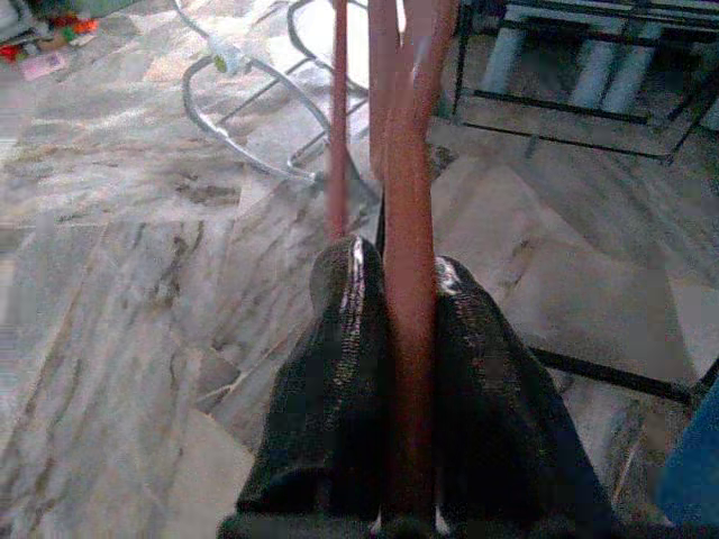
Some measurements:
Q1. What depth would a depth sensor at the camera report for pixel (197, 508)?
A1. 27.6in

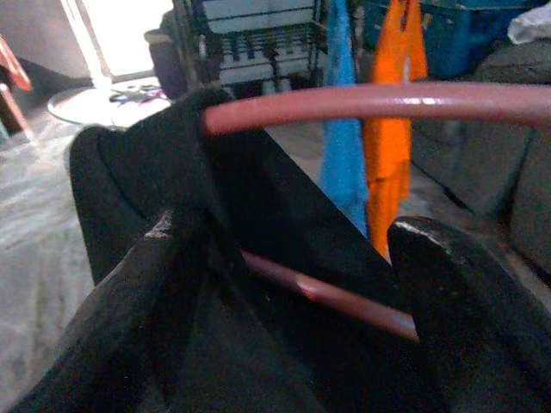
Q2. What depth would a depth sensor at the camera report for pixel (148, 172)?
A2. 4.0in

